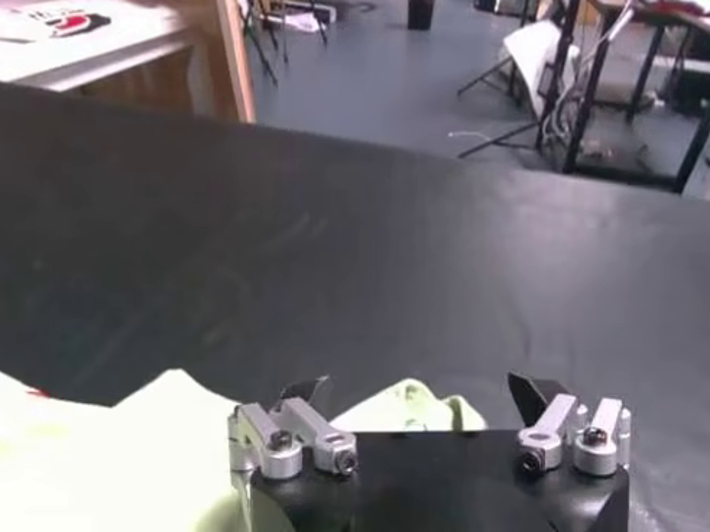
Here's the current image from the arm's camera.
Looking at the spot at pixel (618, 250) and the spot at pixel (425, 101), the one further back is the spot at pixel (425, 101).
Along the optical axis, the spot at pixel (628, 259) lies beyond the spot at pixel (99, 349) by 6.5 centimetres.
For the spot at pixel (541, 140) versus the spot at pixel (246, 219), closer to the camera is the spot at pixel (246, 219).
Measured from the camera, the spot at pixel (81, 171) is 46.6 centimetres away.
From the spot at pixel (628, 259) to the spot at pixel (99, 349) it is 37.5 centimetres.
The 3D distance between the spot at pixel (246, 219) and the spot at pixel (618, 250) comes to 30.4 centimetres.
